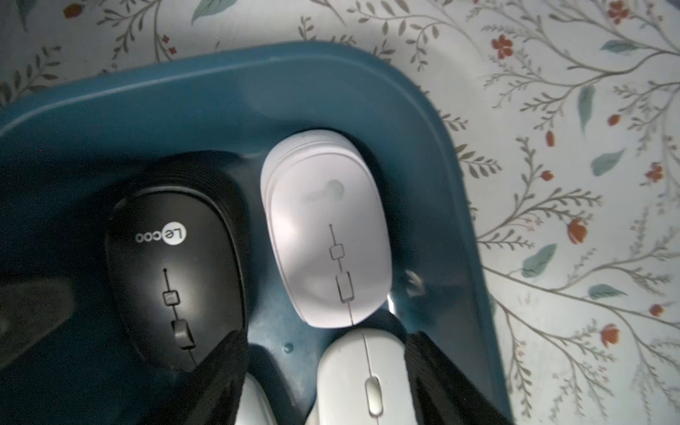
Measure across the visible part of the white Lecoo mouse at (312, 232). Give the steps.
Real size ≈ 5.3 cm
Opposite edges: (271, 242), (384, 215)
Size in the image = √((384 - 271)² + (242 - 215)²) = 116 px
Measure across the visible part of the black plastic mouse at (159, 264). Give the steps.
Real size ≈ 5.9 cm
Opposite edges: (107, 264), (244, 266)
Size in the image = √((244 - 107)² + (266 - 264)²) = 137 px
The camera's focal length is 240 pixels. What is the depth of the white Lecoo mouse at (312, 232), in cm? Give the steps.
Depth = focal length · real size / size in the image = 240 · 5.3 / 116 = 11.0 cm
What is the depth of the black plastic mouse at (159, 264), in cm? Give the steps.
Depth = focal length · real size / size in the image = 240 · 5.9 / 137 = 10.3 cm
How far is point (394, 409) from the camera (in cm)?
12.1
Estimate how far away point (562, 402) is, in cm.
16.4
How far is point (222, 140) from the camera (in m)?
0.119
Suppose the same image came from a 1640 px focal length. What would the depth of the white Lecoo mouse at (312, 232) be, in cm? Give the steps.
Depth = focal length · real size / size in the image = 1640 · 5.3 / 116 = 74.9 cm
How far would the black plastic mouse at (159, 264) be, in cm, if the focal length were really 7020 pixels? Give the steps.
Depth = focal length · real size / size in the image = 7020 · 5.9 / 137 = 302.3 cm
